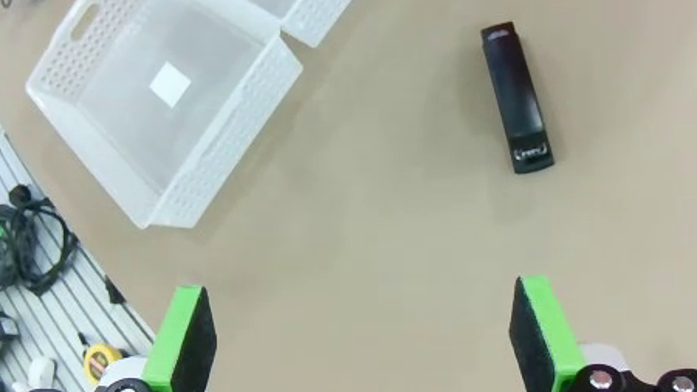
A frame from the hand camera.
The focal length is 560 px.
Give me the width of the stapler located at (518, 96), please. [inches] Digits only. 1.2
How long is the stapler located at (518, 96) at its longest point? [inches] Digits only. 4.7
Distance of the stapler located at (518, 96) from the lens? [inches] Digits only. 16.2
